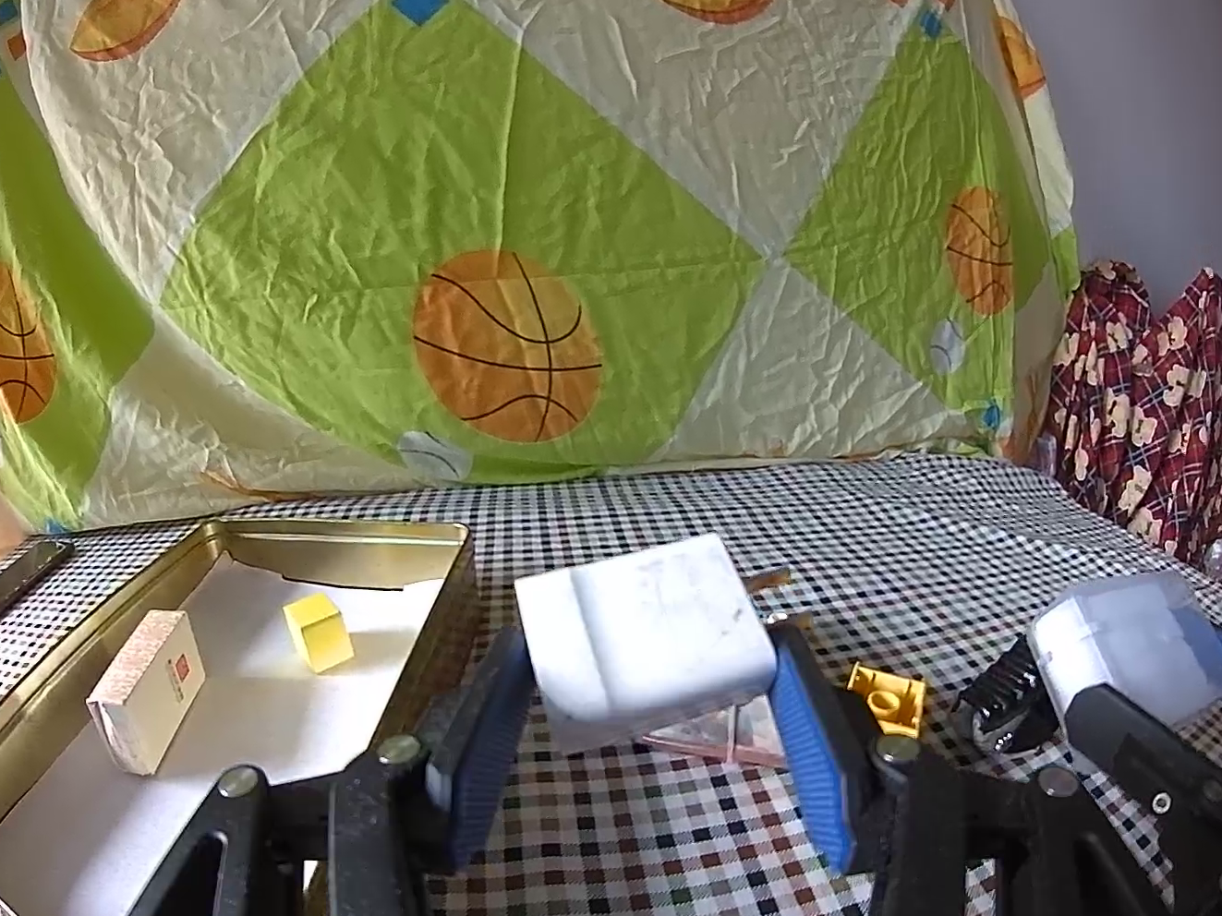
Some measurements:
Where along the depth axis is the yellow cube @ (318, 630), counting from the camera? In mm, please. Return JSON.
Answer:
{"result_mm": 236}
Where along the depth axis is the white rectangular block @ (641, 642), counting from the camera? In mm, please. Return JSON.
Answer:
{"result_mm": 108}
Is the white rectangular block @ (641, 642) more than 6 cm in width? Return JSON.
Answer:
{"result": false}
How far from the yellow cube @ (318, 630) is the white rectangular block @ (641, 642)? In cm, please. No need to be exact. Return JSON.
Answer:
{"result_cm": 21}
